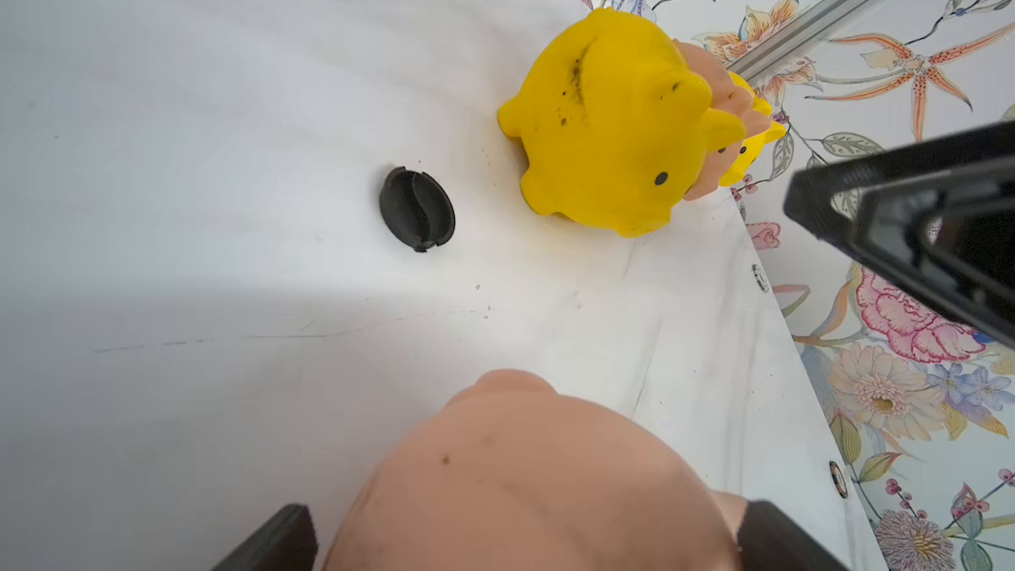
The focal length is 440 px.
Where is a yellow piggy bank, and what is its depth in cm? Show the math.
Pixel: (614, 121)
Opposite edges: (534, 63), (682, 197)
Span in pixels = √((682 − 534)² + (197 − 63)²) = 200 px
True span ≈ 10.5 cm
Distance = focal length × true span ÷ span in pixels = 440 × 10.5 ÷ 200 = 23.1 cm
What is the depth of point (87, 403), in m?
0.100
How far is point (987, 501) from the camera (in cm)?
55.8
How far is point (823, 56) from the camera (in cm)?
69.2
